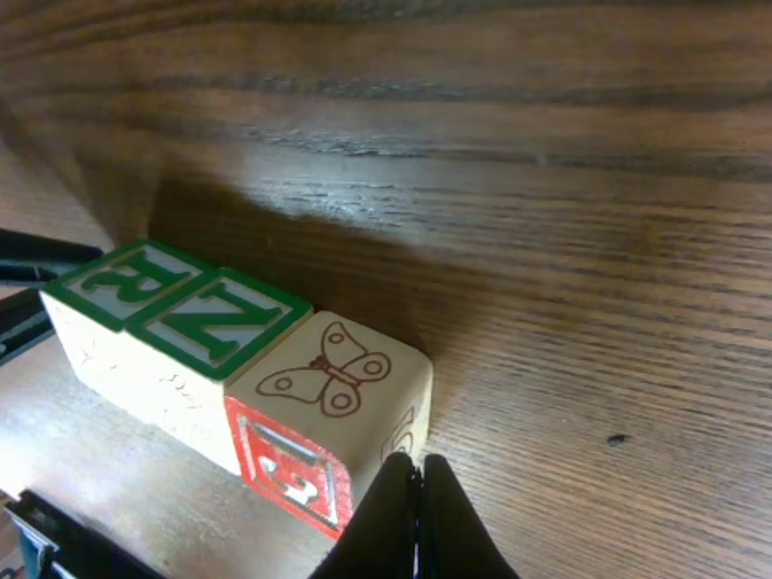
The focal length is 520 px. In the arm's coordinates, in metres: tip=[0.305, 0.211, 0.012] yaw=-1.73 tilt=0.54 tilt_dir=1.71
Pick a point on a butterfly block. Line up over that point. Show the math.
Butterfly block: at (327, 407)
Spot straight below the gripper: (465, 402)
Error right in the picture ≈ -0.019 m
Error up in the picture ≈ 0.009 m
Picture right, in the arm's axes = (cos(yaw), sin(yaw)) = (cos(-1.73), sin(-1.73)) = (-0.159, -0.987)
Picture up, in the arm's axes = (-sin(yaw), cos(yaw)) = (0.987, -0.159)
Move = error right · picture right + error up · picture up = -0.019 · (-0.159, -0.987) + 0.009 · (0.987, -0.159) = (0.012, 0.017) m
Target = tip + move = (0.305, 0.211) + (0.012, 0.017) = (0.317, 0.228) m
Distance to move = √(0.012² + 0.017²) = 0.021 m
Lined up already (within 0.02 m)? 0.021 ≥ 0.02, so no
